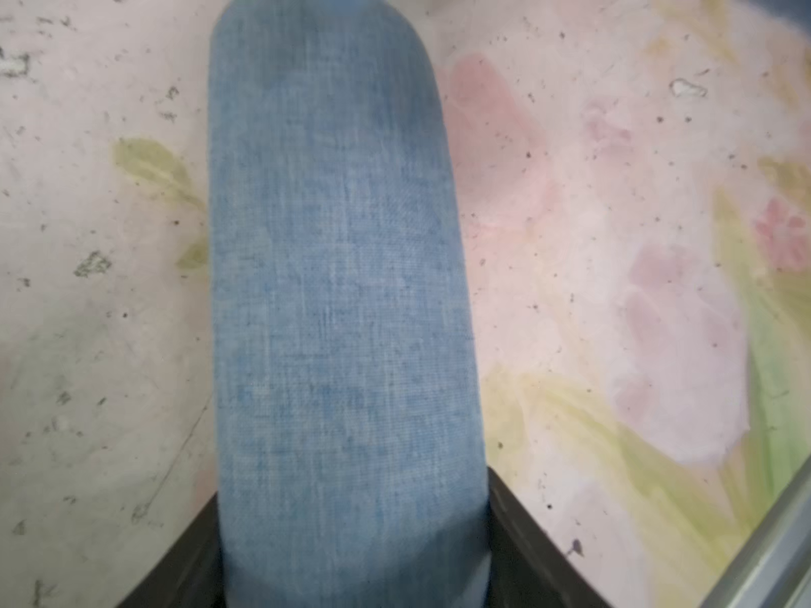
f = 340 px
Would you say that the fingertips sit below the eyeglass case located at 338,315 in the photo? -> Yes.
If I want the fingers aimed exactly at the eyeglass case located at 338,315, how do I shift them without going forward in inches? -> 0.2 inches to the left and 2.1 inches up to line up with the eyeglass case located at 338,315.
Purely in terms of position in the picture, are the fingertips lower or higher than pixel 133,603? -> In the picture, the fingertips appear higher than pixel 133,603.
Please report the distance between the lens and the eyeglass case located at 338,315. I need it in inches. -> Roughly 2.8 inches from the viewpoint.
